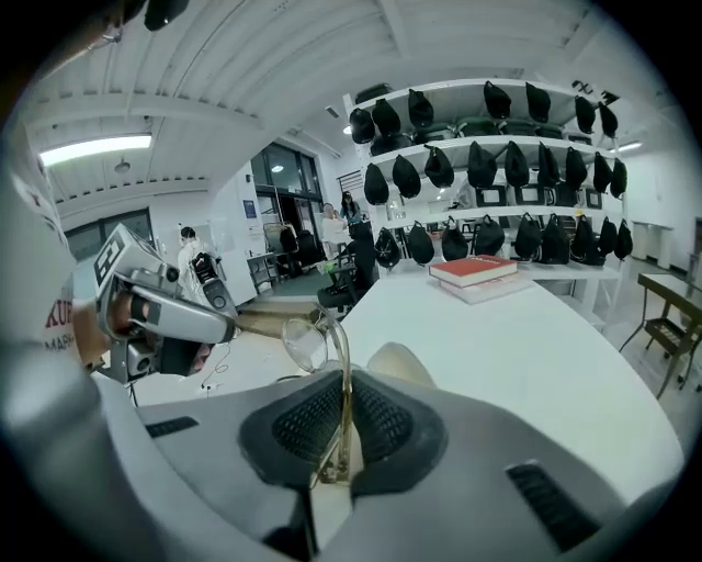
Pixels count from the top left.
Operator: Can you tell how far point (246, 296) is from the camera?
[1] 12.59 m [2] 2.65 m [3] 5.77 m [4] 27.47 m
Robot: 2
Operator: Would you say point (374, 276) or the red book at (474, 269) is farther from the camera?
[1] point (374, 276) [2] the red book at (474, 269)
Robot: 1
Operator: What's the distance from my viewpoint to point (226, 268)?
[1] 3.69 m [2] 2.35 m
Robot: 2
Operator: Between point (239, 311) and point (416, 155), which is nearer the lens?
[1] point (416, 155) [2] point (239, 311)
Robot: 1
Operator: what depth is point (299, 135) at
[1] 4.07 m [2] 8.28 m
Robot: 1
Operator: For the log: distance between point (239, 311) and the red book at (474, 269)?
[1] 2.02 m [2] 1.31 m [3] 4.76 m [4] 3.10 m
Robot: 4
